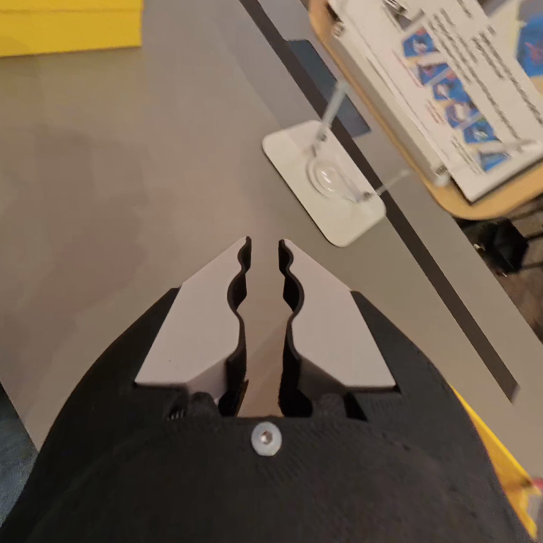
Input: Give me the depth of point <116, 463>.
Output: Approx. 0.046 m.
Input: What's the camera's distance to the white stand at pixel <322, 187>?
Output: Approx. 0.436 m.
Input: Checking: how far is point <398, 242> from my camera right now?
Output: Approx. 0.482 m.
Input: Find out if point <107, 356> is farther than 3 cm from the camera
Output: Yes.
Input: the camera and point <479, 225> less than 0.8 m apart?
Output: No.
